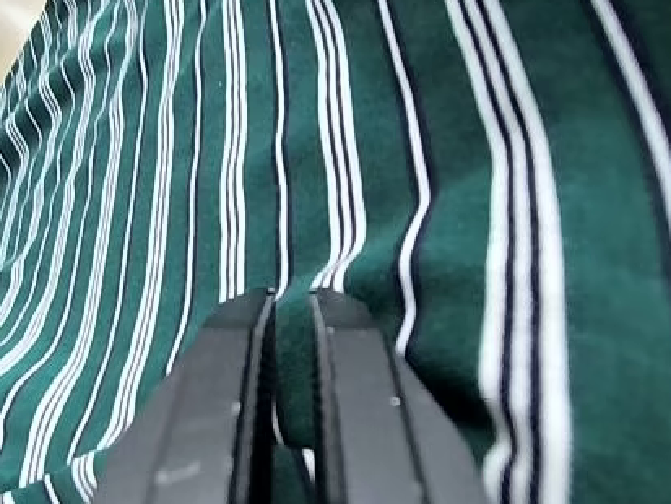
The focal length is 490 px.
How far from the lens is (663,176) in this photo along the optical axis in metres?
0.080

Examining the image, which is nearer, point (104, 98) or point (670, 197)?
point (670, 197)

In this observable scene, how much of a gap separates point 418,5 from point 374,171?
39 millimetres

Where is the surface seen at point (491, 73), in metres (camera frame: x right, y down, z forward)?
(0.030, -0.034, 0.098)

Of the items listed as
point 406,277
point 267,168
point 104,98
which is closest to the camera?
point 406,277

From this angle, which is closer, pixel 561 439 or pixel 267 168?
pixel 561 439

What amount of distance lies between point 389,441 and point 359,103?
80 millimetres

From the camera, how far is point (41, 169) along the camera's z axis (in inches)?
10.86

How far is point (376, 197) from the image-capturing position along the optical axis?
108 mm

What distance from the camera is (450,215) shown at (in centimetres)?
9.4

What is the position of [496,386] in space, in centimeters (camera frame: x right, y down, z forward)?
(2.5, 2.1, 8.1)

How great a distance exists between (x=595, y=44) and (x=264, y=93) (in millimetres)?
85

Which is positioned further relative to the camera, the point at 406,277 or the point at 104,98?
the point at 104,98

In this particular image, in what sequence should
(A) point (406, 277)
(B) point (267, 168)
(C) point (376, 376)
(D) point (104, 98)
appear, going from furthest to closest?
1. (D) point (104, 98)
2. (B) point (267, 168)
3. (A) point (406, 277)
4. (C) point (376, 376)

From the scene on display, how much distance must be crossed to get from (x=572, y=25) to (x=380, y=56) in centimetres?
4.0

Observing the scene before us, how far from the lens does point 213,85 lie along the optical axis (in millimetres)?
168

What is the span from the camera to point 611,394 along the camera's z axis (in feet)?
0.246

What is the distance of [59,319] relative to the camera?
20.4 cm

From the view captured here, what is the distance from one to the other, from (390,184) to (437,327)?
0.109 feet

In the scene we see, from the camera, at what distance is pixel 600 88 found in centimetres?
8.7

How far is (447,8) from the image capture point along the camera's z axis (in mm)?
107

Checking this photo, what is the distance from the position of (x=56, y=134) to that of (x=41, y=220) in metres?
0.063

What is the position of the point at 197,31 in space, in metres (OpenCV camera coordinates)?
(-0.053, -0.085, 0.184)
